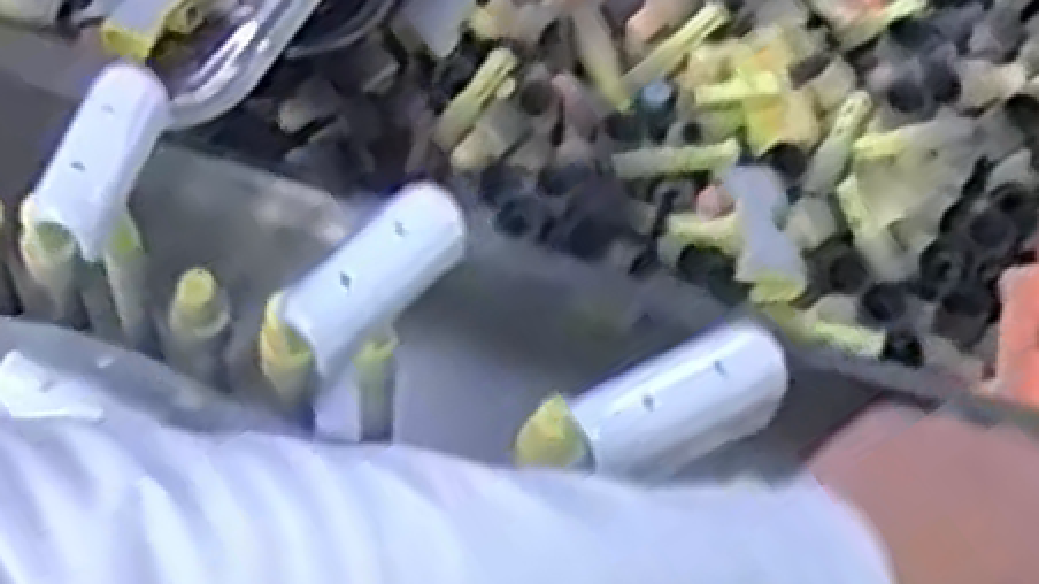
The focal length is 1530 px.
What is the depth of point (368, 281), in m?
0.553
